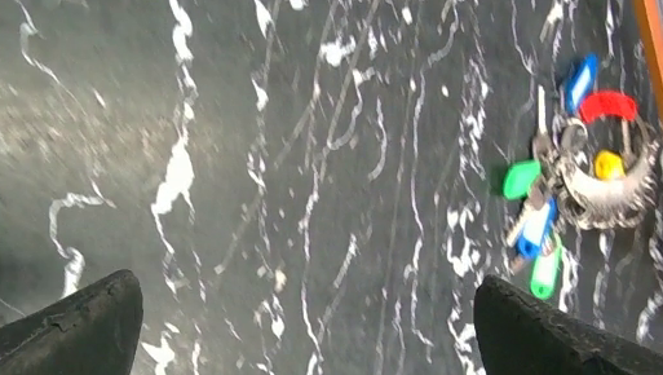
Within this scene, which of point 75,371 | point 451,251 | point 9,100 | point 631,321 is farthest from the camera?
point 631,321

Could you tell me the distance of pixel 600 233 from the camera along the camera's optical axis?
45.2 centimetres

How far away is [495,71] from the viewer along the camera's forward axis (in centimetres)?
35.2

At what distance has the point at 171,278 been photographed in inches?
8.72

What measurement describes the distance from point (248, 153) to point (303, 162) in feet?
0.097

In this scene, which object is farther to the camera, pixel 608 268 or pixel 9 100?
pixel 608 268

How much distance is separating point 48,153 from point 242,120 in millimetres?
79

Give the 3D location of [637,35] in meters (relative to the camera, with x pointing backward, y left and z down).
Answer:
(-0.473, -0.253, -0.125)

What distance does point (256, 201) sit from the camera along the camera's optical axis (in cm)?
24.6

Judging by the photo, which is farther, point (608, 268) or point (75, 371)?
point (608, 268)

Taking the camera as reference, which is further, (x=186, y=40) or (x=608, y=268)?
(x=608, y=268)

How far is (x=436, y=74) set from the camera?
0.316m

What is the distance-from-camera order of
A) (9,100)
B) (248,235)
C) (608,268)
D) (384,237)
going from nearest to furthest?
1. (9,100)
2. (248,235)
3. (384,237)
4. (608,268)

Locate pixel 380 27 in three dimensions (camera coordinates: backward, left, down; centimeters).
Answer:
(-28.8, -2.5, -8.0)

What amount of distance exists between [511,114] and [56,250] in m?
0.281

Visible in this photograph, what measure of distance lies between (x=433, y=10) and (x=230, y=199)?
0.527ft

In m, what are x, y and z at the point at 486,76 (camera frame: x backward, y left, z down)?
(-0.346, -0.094, -0.067)

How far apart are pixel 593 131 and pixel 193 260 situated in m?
0.340

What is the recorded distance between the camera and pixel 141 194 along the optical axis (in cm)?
21.2

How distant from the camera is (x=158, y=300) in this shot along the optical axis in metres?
0.218

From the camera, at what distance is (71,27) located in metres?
0.194

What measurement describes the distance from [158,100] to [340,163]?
96 millimetres

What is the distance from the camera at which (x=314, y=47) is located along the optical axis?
262 millimetres
